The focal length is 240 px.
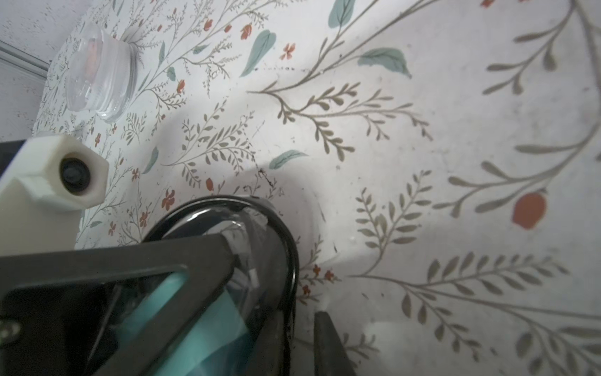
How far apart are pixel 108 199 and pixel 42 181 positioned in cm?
16.2

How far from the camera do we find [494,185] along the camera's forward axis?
0.081 meters

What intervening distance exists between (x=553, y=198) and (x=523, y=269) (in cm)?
2.2

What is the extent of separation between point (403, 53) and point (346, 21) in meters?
0.040

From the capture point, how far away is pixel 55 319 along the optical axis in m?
0.075

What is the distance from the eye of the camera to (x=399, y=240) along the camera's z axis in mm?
93

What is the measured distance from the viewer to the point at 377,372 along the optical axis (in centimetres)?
8.7

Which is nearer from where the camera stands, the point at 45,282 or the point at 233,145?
the point at 45,282

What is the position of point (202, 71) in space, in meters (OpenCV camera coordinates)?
(-0.081, -0.089, 0.195)

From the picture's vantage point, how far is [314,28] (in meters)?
0.139

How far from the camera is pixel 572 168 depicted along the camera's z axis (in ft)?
0.236

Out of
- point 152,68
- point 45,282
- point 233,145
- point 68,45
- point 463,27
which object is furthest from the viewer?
point 68,45

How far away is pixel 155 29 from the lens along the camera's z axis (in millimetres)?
265

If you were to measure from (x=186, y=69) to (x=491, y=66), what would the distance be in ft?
0.714

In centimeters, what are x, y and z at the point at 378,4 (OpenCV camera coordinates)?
(3.9, -8.5, 12.0)

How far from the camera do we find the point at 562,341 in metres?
0.066

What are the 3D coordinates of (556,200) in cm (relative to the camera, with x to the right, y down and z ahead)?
(7.8, 0.3, 7.2)

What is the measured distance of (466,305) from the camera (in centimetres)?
7.8

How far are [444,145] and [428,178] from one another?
0.52 inches

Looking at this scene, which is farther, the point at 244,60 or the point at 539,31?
the point at 244,60

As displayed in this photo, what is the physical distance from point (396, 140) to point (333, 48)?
63 mm

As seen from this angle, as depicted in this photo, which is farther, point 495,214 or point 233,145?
point 233,145

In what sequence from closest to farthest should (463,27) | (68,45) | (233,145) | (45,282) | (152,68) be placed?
(45,282), (463,27), (233,145), (152,68), (68,45)
